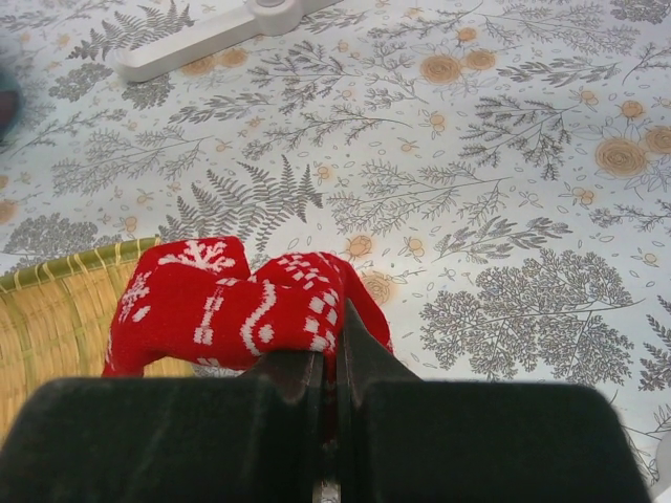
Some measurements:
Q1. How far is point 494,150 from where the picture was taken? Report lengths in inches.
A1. ~14.2in

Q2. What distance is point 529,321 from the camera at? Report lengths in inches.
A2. ~11.7in

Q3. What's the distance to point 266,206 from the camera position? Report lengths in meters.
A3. ~0.363m

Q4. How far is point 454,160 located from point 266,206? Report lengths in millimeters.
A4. ~169mm

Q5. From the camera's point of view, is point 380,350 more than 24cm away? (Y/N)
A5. N

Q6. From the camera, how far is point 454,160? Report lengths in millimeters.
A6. ~360mm

